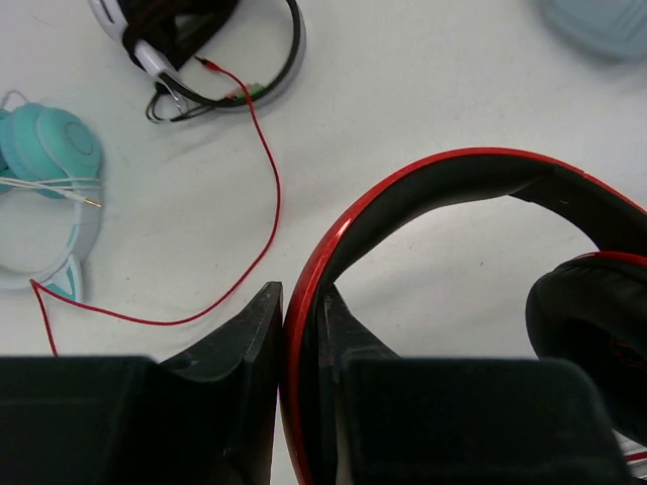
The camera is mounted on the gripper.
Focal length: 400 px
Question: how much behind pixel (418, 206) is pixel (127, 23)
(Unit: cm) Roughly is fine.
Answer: 21 cm

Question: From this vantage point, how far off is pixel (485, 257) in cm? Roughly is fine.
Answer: 35 cm

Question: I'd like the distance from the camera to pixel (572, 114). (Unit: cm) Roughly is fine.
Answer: 36 cm

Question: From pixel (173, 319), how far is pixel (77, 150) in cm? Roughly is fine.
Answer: 18 cm

